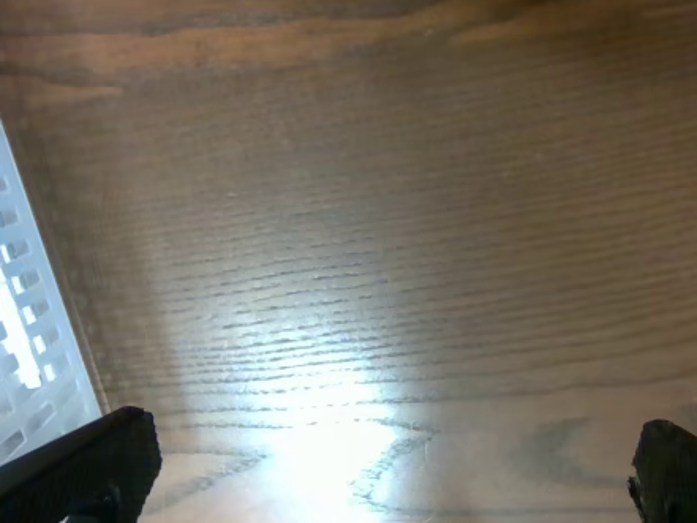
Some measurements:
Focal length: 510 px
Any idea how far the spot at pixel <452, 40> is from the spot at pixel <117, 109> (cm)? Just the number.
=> 14.4
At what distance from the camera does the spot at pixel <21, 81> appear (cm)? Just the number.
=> 22.7
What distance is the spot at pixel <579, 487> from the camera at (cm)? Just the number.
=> 25.5
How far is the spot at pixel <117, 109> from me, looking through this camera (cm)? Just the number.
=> 22.7
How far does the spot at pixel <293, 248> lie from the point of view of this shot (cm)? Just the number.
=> 23.6
